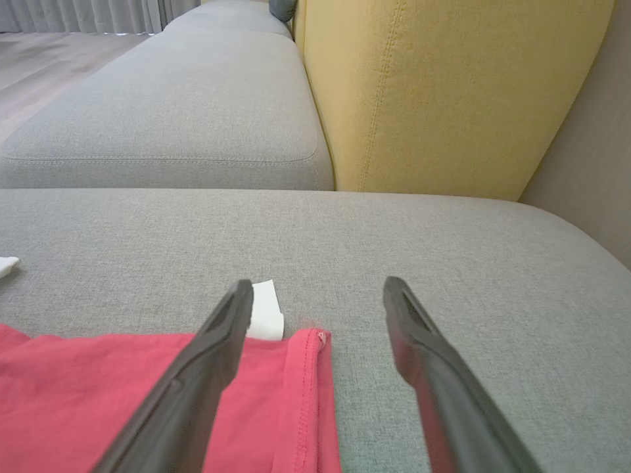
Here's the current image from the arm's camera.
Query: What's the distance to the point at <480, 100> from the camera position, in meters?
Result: About 0.435 m.
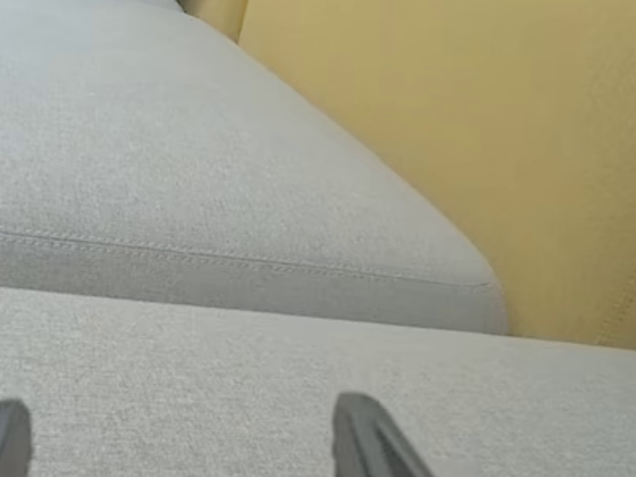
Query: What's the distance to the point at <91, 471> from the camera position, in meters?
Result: About 0.251 m.
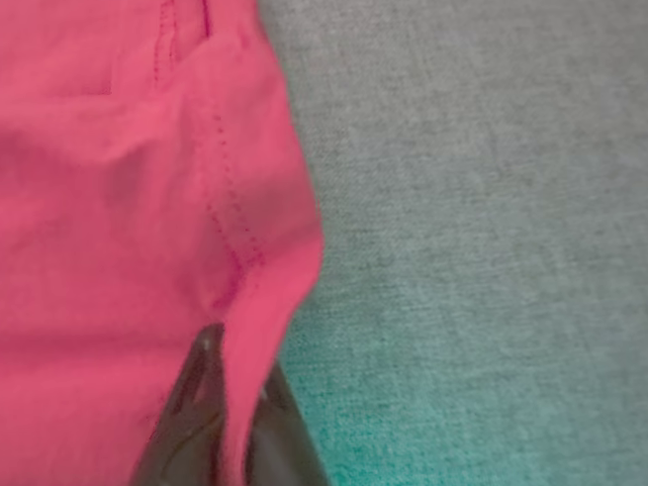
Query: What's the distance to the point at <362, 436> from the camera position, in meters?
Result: About 0.101 m.
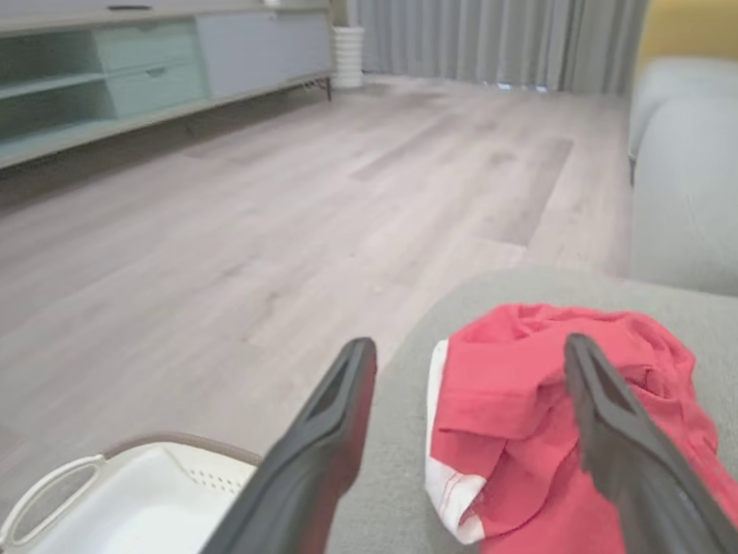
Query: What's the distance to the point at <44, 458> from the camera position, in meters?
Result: About 0.788 m.
